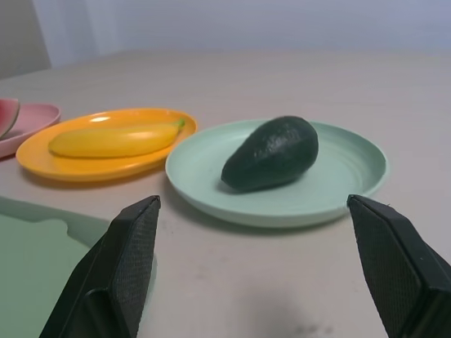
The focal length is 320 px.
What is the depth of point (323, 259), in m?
0.21
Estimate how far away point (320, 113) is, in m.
0.44
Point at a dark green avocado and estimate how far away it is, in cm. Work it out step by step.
Position in the image: (279, 150)
Edges: (240, 190), (308, 122)
Span in pixels = sqrt((308 - 240)^2 + (190 - 122)^2) = 96 px
True span: about 7.9 cm
Depth = focal length * true span / span in pixels = 320 * 7.9 / 96 = 26.3 cm
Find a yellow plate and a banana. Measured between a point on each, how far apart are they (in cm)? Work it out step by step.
Yellow plate: at (33, 155), depth: about 34.3 cm
Banana: at (135, 140), depth: about 34.3 cm
Gap across the image: about 11.2 cm
Depth gap = 34.3 - 34.3 = 0.0 cm
Straight-line distance = sqrt(gap across the image^2 + depth gap^2) = sqrt(11.2^2 + 0.0^2) = 11.2 cm
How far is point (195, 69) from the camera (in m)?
0.73
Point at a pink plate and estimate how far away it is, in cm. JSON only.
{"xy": [37, 116], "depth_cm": 46.7}
